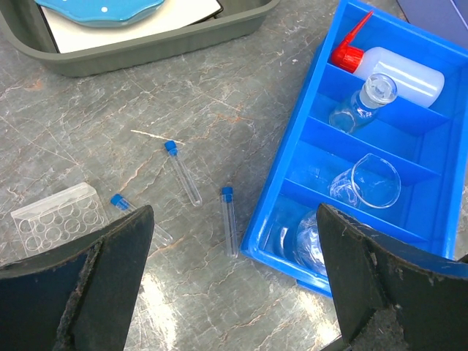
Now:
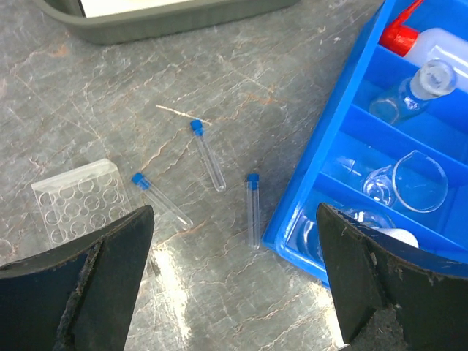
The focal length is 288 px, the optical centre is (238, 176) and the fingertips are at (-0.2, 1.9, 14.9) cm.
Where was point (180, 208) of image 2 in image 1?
[159, 225]
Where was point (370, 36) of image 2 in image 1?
[320, 55]
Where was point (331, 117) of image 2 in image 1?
[292, 128]
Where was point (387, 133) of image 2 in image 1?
[345, 140]
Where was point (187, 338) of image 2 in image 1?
out of view
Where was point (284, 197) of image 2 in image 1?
[257, 206]
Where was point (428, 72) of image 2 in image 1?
[372, 84]
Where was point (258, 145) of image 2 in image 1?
[230, 161]
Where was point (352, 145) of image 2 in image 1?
[316, 154]
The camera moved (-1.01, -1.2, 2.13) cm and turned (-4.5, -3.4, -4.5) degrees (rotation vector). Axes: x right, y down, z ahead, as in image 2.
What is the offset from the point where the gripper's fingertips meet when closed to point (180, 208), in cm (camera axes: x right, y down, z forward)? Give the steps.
Same point in image 1: (159, 225)
Lens distortion: small
Corrected for the turn = (159, 225) rotated by (4.5, 3.4, 4.5) degrees = (175, 196)
Shift in y = 196 − 208 = -12 px
Pixels from centre = 196 − 176 = 20 px
Depth = (focal length × move down − pixels from centre × move ahead) / shift = (288 × (-1.2) − 20 × 2.13) / (-12) = (-345.6 − 42.6) / (-12) = -388.2 / (-12) = 32.4 cm
Right of the camera = (x − centre x) × depth / focal length = (180 − 238) × 32.4 / 288 = -6.5 cm
Down from the camera = (y − centre y) × depth / focal length = (208 − 176) × 32.4 / 288 = 3.6 cm
Offset = (right, down, depth) − fingertips = (-6.5, 3.6, 32.4) − (-0.2, 1.9, 14.9) = (-6.3, 1.7, 17.5) cm
Between the fingers? no
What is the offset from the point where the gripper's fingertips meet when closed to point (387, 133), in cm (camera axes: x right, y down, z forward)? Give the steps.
Same point in image 1: (345, 140)
Lens distortion: small, but the shift is too small to rely on once the turn is undone
Depth by eye ≈ 31.0 cm
Right of the camera ≈ 16.3 cm
Down from the camera ≈ -4.7 cm
Offset = (right, down, depth) − fingertips = (16.3, -4.7, 31.0) − (-0.2, 1.9, 14.9) = (16.5, -6.6, 16.1) cm
Between the fingers? no
